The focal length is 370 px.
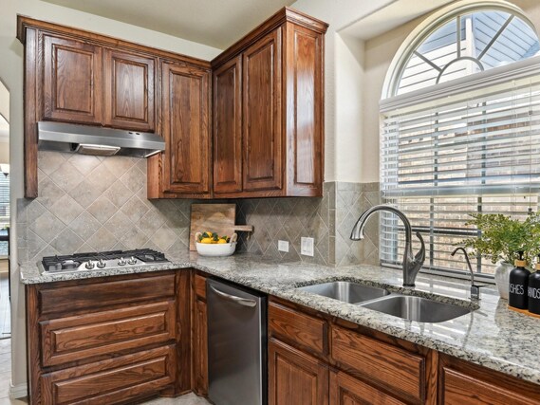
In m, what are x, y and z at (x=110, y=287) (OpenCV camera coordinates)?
(-0.96, 0.51, 2.21)

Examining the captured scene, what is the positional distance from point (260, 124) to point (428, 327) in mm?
1615

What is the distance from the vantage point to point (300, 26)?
2280 mm

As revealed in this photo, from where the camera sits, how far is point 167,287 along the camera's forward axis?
2.41 m

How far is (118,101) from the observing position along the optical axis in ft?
8.43

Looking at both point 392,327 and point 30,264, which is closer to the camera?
point 392,327

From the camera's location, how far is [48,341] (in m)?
2.04

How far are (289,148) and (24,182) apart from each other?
1794 millimetres

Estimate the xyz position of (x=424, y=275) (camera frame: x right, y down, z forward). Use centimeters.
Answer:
(87, 41, 209)

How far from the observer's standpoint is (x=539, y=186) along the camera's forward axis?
1.67m

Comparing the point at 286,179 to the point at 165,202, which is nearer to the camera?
the point at 286,179

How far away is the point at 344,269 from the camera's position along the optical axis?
2.23 metres

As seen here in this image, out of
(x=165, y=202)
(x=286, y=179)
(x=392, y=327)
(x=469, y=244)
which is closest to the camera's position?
(x=392, y=327)

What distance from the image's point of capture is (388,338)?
50.3 inches

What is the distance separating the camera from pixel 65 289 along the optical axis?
6.85 feet

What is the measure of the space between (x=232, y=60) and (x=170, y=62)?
48cm

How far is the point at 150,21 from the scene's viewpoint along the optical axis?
284 cm

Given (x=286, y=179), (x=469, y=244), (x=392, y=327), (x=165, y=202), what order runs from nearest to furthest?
(x=392, y=327) → (x=469, y=244) → (x=286, y=179) → (x=165, y=202)

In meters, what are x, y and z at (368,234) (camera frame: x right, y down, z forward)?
(0.65, 0.21, 2.43)

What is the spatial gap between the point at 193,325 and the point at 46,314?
87 cm

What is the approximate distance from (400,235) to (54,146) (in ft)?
7.53

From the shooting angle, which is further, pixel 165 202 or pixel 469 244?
pixel 165 202

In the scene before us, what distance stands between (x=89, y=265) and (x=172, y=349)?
0.77 metres
